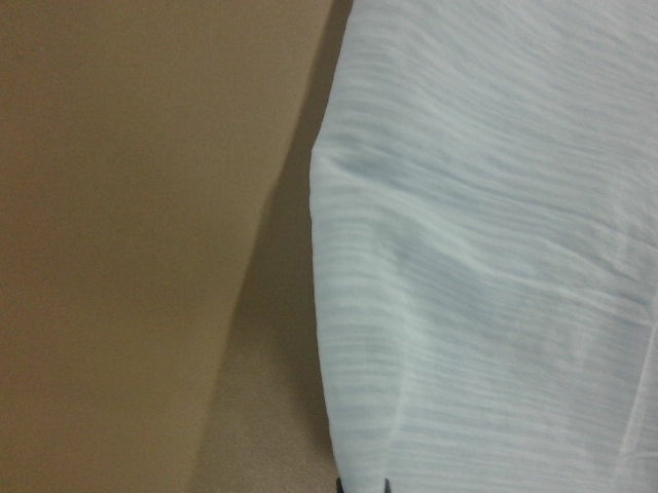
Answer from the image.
Which one is more distant from the lens: pixel (x=635, y=242) or pixel (x=365, y=433)? pixel (x=635, y=242)
Estimate depth: pixel (x=72, y=283). In m, please. Number only. 0.159
Do you think pixel (x=367, y=477) or pixel (x=562, y=74) is closer to the camera? pixel (x=367, y=477)
Depth to pixel (x=177, y=182), please. In m, please. Number only. 0.166
Give me the direct distance from pixel (x=562, y=74) to pixel (x=367, y=477). In m, please. Number only. 0.179
Checking: how far is pixel (x=46, y=345) from my camera right now? In m, please. Number only. 0.158
what's the real distance pixel (x=635, y=242) to pixel (x=177, y=182)
In m, please. Number only. 0.198
Based on this photo, what's the distance between pixel (x=365, y=433) and pixel (x=46, y=345)? In m, please. Number only. 0.113
